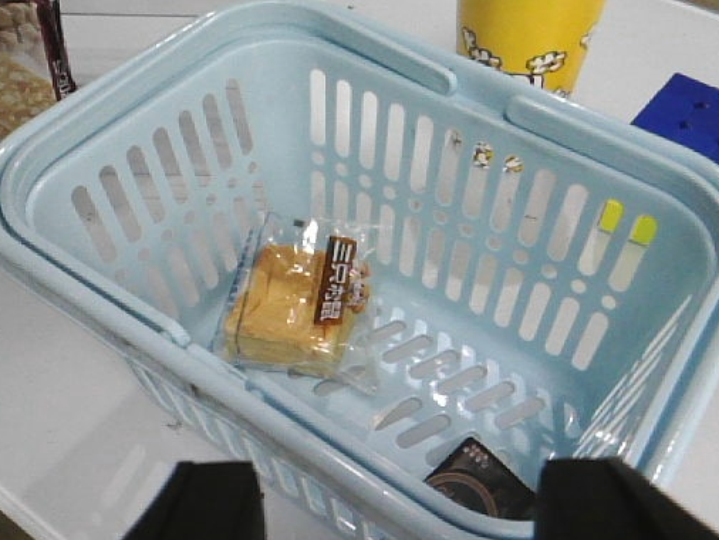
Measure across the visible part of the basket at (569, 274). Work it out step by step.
Real size ~ 25.6 cm
Opposite edges: (230, 453), (502, 77)
Apparent size = sqrt((502 - 230)**2 + (453 - 77)**2) = 464 px
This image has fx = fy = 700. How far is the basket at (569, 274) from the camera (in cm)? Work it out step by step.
Depth = focal length * real size / apparent size = 700 * 25.6 / 464 = 38.6 cm
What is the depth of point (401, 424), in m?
0.444
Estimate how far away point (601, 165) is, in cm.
35.0
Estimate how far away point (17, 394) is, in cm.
45.7
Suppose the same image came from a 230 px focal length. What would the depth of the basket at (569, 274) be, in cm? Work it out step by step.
Depth = focal length * real size / apparent size = 230 * 25.6 / 464 = 12.7 cm
